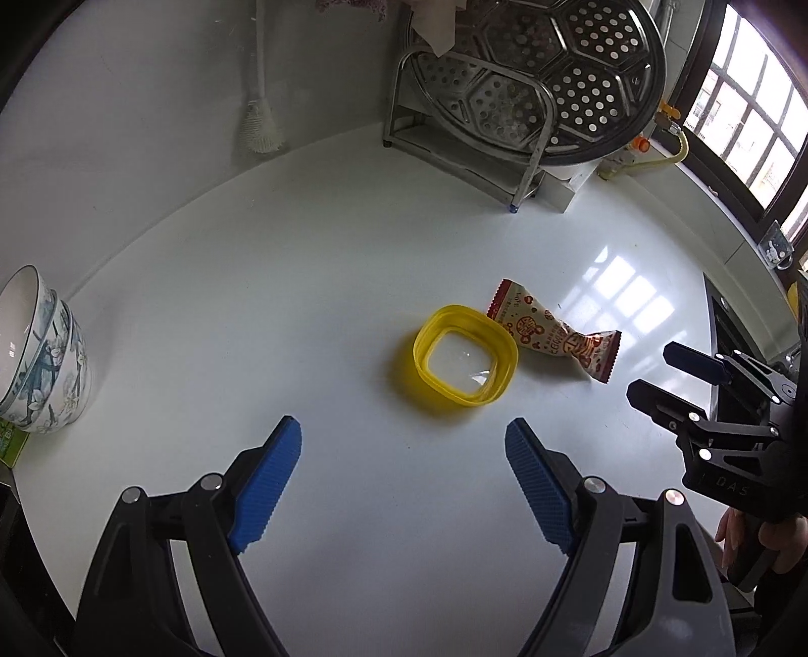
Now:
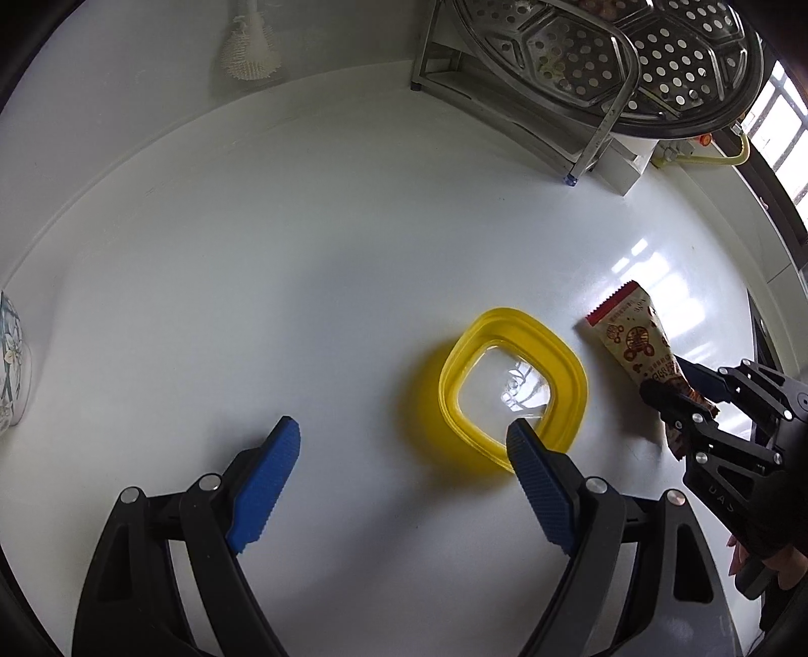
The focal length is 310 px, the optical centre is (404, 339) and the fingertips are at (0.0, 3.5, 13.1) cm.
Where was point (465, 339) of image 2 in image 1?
[427, 328]
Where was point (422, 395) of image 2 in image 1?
[402, 370]
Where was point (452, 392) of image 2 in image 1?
[424, 363]
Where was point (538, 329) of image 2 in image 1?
[478, 318]
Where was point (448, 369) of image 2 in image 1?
[417, 350]
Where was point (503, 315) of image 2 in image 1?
[453, 310]
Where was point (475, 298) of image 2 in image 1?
[435, 303]
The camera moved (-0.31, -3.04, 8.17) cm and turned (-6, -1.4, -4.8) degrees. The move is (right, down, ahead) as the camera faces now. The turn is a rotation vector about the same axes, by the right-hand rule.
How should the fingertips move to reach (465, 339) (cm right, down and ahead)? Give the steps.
Same point in image 1: (427, 328)
Lens distortion: small
Corrected for the turn = (427, 328) rotated by (6, 1.4, 4.8) degrees = (437, 298)
Shift in y = 298 - 339 = -41 px
Pixels from centre = 298 - 339 = -41 px
Depth = (focal length * move down - pixels from centre * move ahead) / shift = (310 * (-3.04) - (-41) * 8.17) / (-41) = (-942.4 - (-334.97)) / (-41) = -607.43 / (-41) = 14.8 cm
Right of the camera = (x - centre x) * depth / focal length = (465 - 404) * 14.8 / 310 = 2.9 cm
Down from the camera = (y - centre y) * depth / focal length = (339 - 339) * 14.8 / 310 = 0.0 cm
From the fingertips = (right, down, depth) - fingertips = (2.9, 0.0, 14.8) - (0.0, 3.5, 13.1) = (2.9, -3.5, 1.7) cm
If I closed now, would that point be between the fingertips? no
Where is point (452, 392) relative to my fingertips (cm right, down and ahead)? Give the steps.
Same point in image 1: (424, 363)
Lens distortion: small
Corrected for the turn = (424, 363) rotated by (6, 1.4, 4.8) degrees = (431, 332)
Shift in y = 332 - 392 = -60 px
Pixels from centre = 332 - 339 = -7 px
Depth = (focal length * move down - pixels from centre * move ahead) / shift = (310 * (-3.04) - (-7) * 8.17) / (-60) = (-942.4 - (-57.19)) / (-60) = -885.21 / (-60) = 14.8 cm
Right of the camera = (x - centre x) * depth / focal length = (452 - 404) * 14.8 / 310 = 2.3 cm
Down from the camera = (y - centre y) * depth / focal length = (392 - 339) * 14.8 / 310 = 2.5 cm
From the fingertips = (right, down, depth) - fingertips = (2.3, 2.5, 14.8) - (0.0, 3.5, 13.1) = (2.3, -1.0, 1.7) cm
If I closed now, would that point be between the fingertips? no
